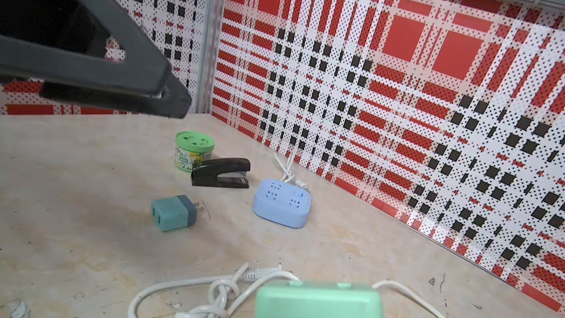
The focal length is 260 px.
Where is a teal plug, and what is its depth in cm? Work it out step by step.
Pixel: (172, 211)
Edge pixels: (171, 197), (177, 227)
Span in the image = √((177 − 171)² + (227 − 197)²) = 31 px
Actual span ≈ 4.2 cm
Depth = focal length × actual span / span in the image = 260 × 4.2 / 31 = 35.2 cm
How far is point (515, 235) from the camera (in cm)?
55.8
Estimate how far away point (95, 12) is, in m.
0.10
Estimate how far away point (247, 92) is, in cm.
79.0
